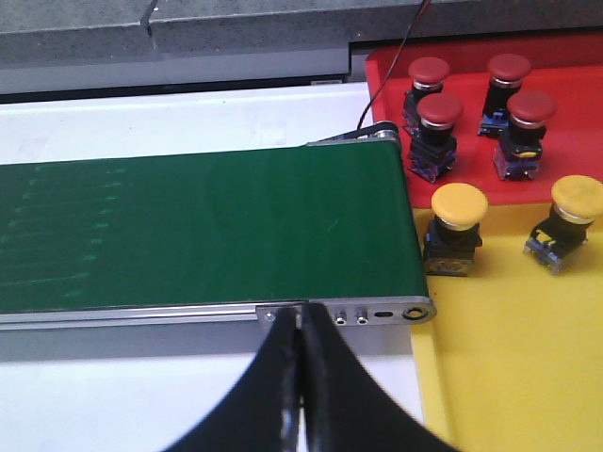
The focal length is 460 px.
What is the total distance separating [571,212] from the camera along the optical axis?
316 millimetres

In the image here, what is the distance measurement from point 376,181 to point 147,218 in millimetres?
177

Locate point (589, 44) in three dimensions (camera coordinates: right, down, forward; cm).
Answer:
(32.4, -19.0, 52.0)

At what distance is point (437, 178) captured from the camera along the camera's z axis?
1.437 ft

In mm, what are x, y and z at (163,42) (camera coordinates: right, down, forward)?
(-150, -191, 518)

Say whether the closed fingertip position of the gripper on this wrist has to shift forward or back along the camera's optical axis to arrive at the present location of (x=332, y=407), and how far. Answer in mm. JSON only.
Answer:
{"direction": "back", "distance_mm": 46}

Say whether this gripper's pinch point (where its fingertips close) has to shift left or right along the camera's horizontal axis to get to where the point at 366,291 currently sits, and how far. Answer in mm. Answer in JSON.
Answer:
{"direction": "right", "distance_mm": 40}

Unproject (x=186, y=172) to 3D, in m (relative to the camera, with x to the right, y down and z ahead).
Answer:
(-0.092, -0.035, 0.382)

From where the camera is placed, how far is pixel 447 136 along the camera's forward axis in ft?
1.333

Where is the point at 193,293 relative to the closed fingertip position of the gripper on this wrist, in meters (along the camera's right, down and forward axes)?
(-0.072, 0.020, 0.189)

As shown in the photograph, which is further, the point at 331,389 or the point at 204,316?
the point at 204,316

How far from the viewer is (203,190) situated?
14.43 inches

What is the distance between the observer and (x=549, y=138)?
18.35 inches

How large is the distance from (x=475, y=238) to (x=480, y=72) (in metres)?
0.289

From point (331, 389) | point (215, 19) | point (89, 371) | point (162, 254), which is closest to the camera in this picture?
point (331, 389)

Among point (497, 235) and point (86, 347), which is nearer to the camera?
point (86, 347)

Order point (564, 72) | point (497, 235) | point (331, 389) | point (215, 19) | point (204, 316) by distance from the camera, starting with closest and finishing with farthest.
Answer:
point (331, 389) → point (204, 316) → point (497, 235) → point (215, 19) → point (564, 72)

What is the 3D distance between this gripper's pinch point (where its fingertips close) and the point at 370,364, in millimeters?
238

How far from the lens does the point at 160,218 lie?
35.1 centimetres

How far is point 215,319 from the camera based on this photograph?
0.308m

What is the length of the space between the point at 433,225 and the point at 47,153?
43.1 cm

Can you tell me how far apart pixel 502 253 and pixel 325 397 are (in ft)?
1.144

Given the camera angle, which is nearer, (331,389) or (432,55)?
(331,389)

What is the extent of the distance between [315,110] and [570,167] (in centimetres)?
26.6

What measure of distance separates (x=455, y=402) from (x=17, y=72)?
0.597 meters

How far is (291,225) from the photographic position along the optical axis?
0.336m

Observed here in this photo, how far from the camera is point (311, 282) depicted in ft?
0.992
